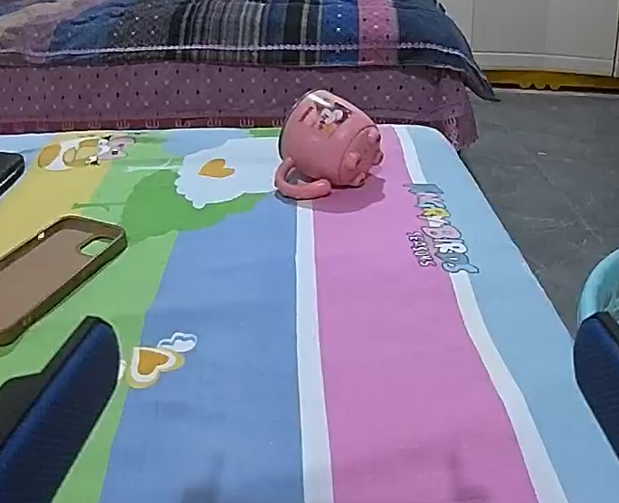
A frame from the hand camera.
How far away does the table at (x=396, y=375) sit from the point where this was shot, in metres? 0.306
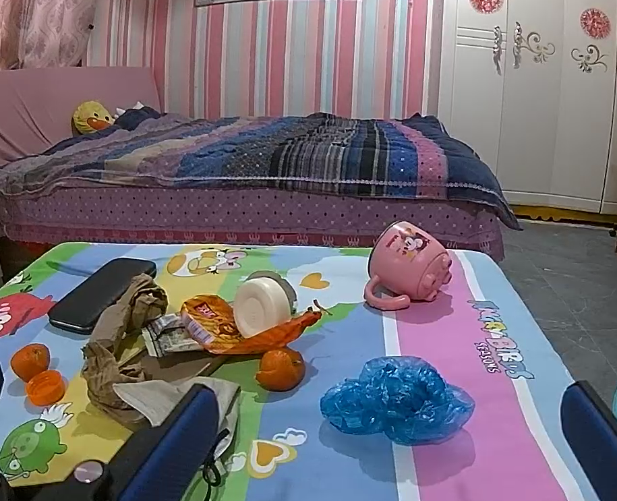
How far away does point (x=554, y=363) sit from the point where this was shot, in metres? 0.327
